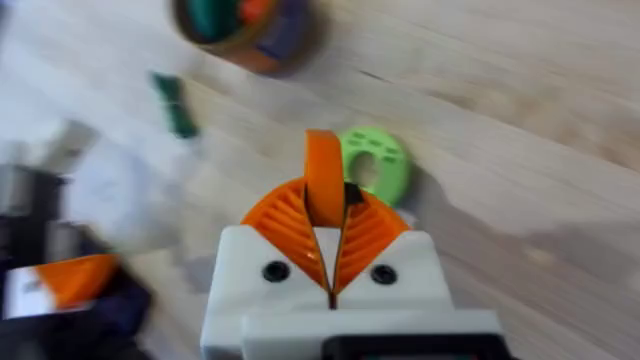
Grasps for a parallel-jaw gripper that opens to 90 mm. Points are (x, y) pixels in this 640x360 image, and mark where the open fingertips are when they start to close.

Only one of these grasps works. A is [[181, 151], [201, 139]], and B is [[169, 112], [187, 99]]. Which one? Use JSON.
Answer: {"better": "B", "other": "misses"}

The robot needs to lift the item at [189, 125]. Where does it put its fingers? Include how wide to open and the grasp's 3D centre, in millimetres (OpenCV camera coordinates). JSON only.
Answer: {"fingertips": [[163, 109], [194, 103]], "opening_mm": 59, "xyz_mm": [-200, -94, 502]}

